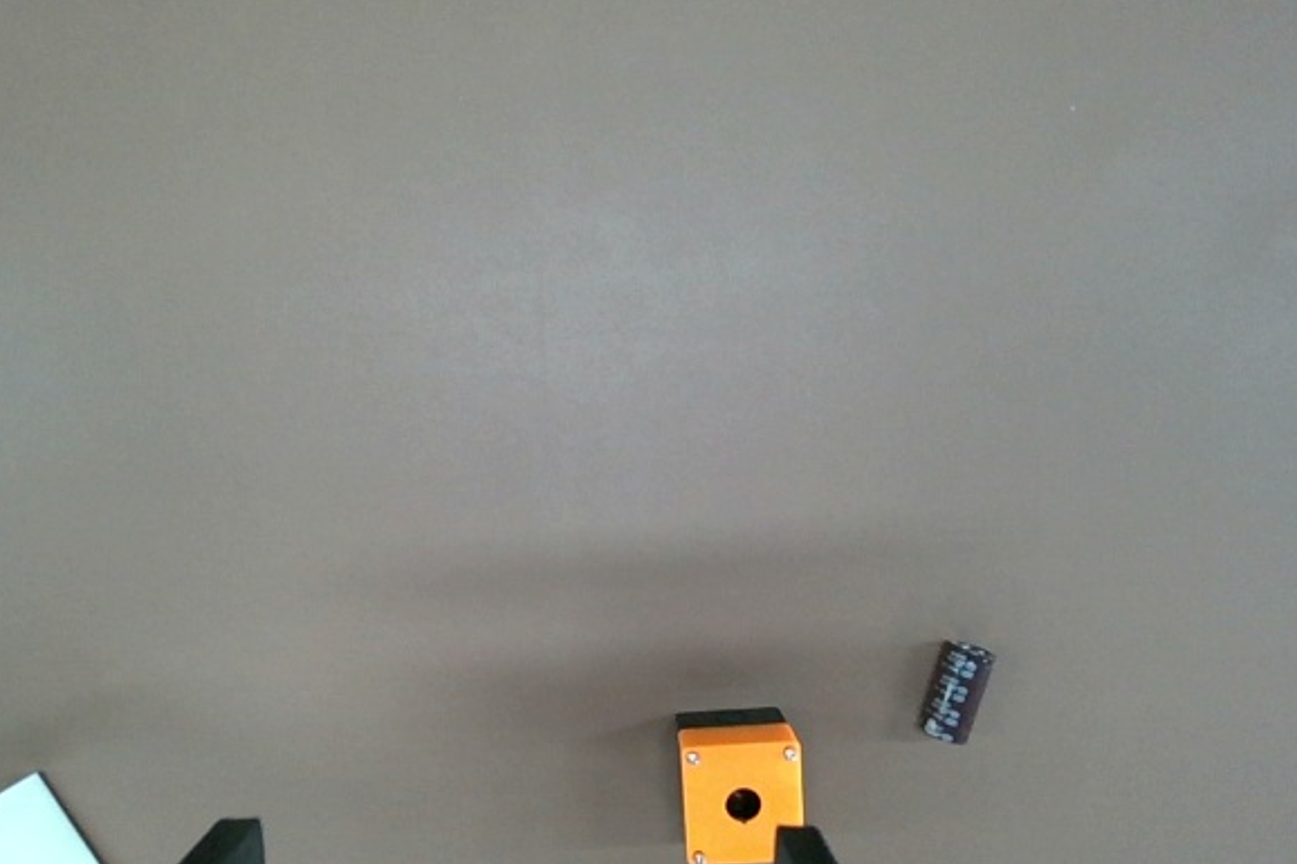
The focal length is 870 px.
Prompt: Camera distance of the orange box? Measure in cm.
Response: 52.6 cm

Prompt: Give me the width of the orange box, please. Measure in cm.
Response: 7.2 cm

